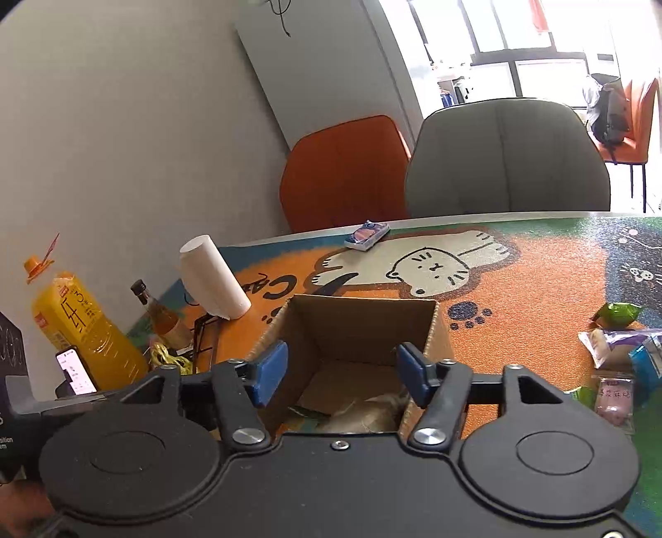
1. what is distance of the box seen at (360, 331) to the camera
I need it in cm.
29 centimetres
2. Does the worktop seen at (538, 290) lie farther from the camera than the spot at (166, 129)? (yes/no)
no
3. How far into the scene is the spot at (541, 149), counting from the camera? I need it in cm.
52 centimetres
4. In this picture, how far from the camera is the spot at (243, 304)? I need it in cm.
50 centimetres
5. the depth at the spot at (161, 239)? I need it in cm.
75 centimetres
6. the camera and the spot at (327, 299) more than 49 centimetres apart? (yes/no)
no
